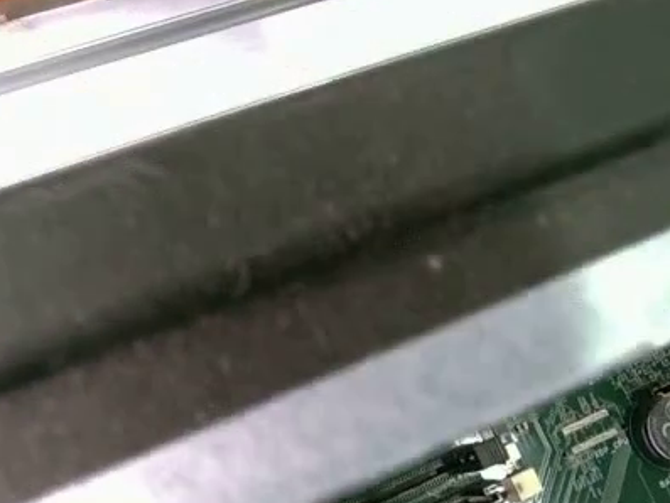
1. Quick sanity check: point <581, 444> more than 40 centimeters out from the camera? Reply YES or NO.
NO
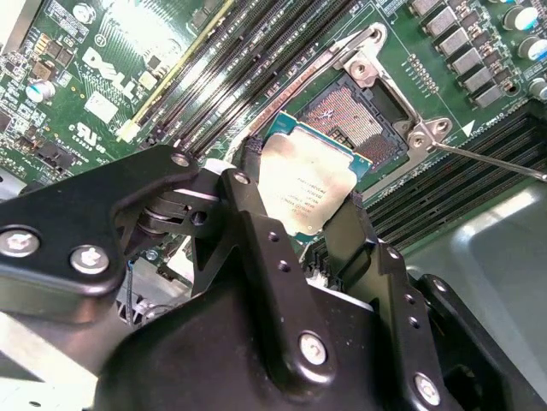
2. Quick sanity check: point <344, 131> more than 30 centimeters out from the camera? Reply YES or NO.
NO
